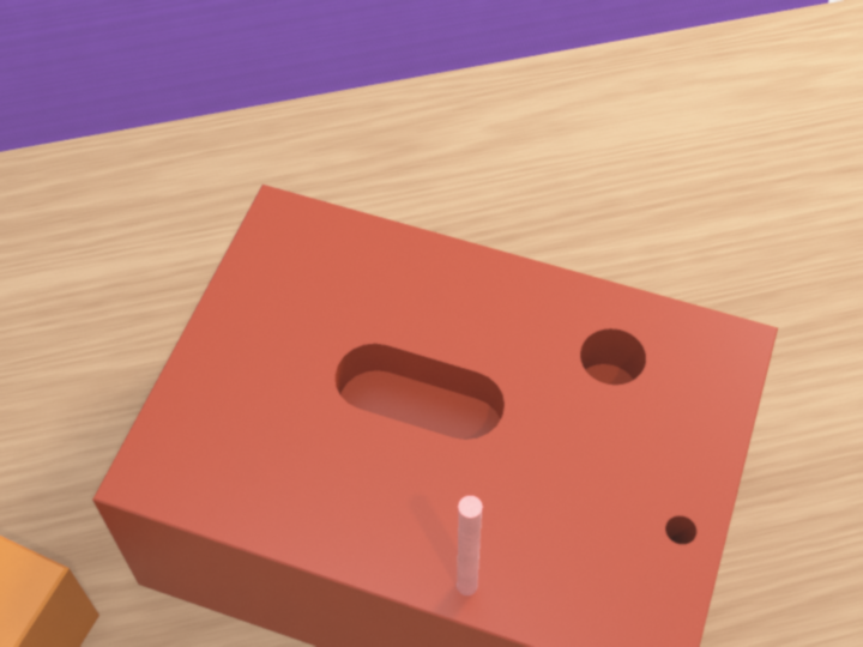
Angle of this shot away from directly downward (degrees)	33
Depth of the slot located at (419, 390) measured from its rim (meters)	0.016
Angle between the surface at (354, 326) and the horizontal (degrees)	0
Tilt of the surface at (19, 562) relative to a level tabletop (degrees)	0
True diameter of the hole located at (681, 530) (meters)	0.009
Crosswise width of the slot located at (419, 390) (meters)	0.023
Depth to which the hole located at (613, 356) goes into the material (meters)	0.021
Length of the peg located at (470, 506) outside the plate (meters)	0.050
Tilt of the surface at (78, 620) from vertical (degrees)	0
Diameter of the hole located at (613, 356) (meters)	0.019
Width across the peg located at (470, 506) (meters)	0.005
